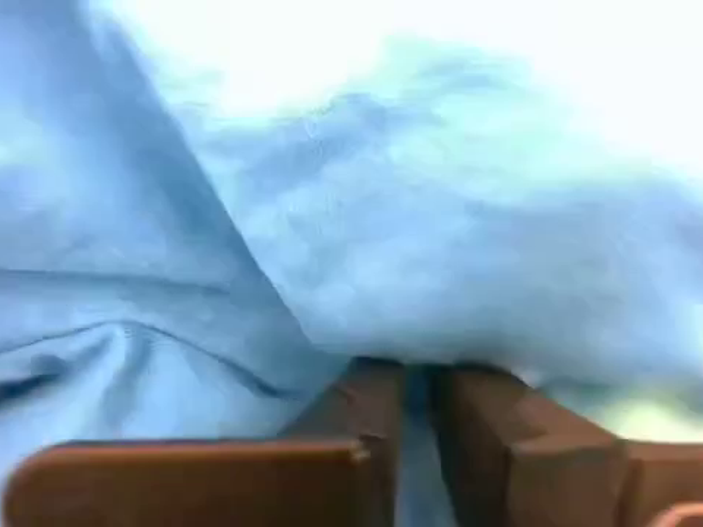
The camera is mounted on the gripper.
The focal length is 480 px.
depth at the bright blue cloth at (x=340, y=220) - 0.09 m
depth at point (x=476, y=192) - 0.08 m
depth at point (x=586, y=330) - 0.08 m
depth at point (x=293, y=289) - 0.09 m
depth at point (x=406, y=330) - 0.09 m
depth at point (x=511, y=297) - 0.08 m
